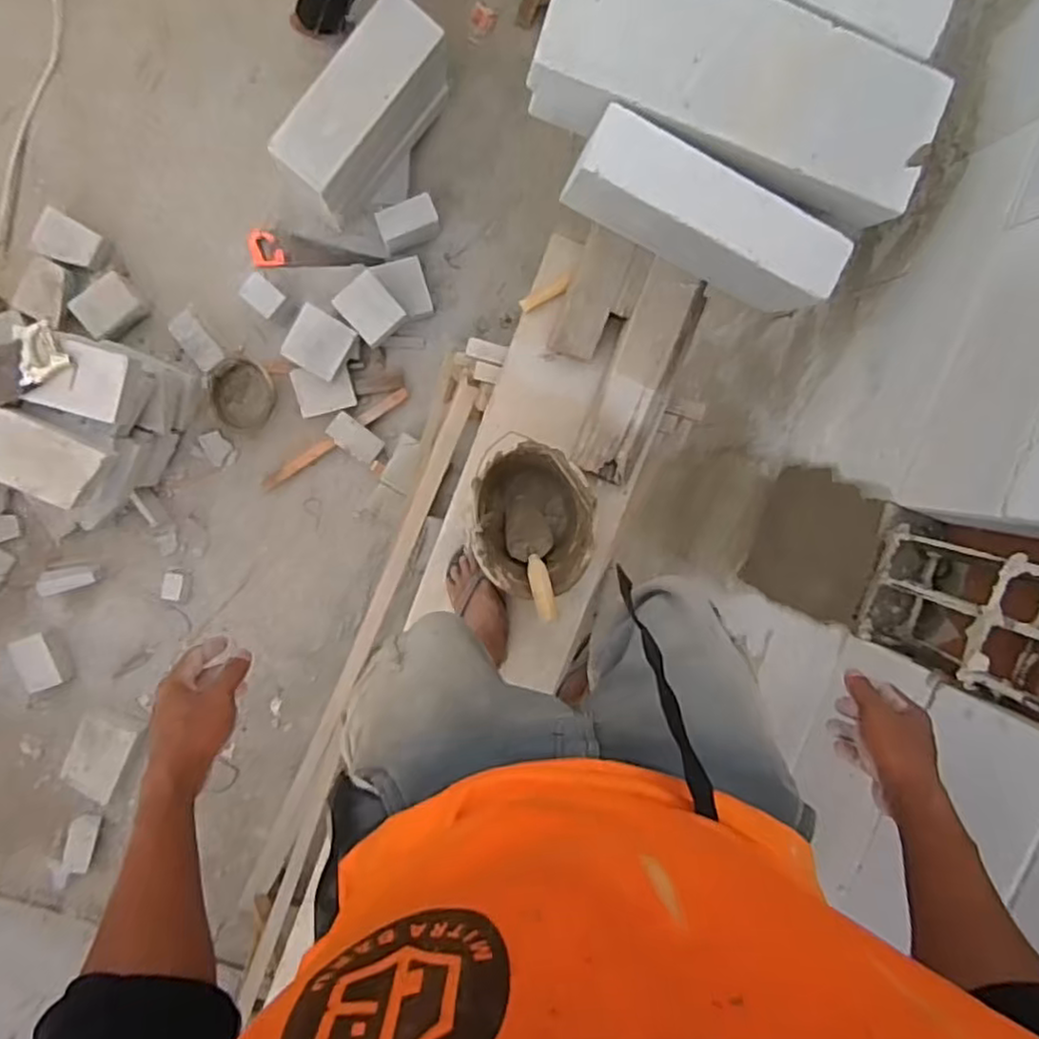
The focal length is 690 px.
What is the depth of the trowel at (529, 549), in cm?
123.8
